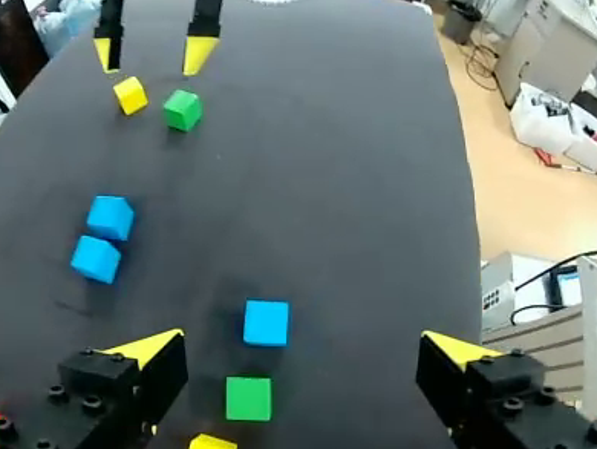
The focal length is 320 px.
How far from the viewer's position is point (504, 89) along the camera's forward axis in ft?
5.148

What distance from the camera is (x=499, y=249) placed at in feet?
3.709

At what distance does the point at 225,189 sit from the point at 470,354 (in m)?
0.260

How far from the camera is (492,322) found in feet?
2.201

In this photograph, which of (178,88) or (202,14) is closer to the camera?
(202,14)

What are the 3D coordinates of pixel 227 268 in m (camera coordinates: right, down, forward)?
(-0.060, 0.038, 0.266)

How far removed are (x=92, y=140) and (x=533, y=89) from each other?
6.501 ft

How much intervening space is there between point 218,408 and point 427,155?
12.79 inches

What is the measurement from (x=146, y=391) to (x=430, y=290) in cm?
25.2

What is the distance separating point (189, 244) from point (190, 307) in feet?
0.186

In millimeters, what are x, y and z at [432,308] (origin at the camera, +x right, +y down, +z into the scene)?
(117, 74, 259)

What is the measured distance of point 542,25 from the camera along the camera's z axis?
1092 millimetres

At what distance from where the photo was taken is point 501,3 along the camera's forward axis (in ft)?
5.373

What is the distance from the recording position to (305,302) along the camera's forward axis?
25.8cm

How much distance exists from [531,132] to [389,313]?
1698 mm

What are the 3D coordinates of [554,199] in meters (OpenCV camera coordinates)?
(1.327, -0.120, 1.278)

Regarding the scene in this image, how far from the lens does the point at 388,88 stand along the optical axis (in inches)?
15.14

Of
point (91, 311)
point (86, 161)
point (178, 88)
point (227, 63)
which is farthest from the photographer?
point (227, 63)

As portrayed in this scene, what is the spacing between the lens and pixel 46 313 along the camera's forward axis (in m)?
0.229

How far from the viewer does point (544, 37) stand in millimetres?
1097

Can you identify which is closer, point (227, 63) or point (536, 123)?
point (227, 63)

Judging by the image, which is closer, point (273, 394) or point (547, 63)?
point (273, 394)

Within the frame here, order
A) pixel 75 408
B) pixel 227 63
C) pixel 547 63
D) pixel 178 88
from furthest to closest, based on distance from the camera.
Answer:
pixel 547 63 → pixel 227 63 → pixel 178 88 → pixel 75 408
